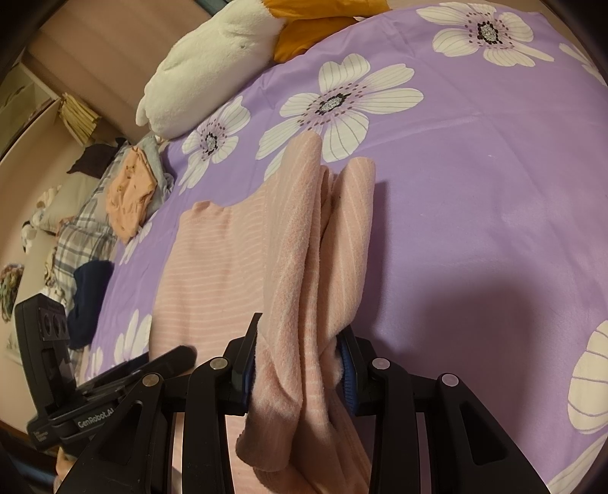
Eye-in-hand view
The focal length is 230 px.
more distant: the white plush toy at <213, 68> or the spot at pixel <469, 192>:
The white plush toy at <213, 68>.
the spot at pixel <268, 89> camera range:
33.7 centimetres.
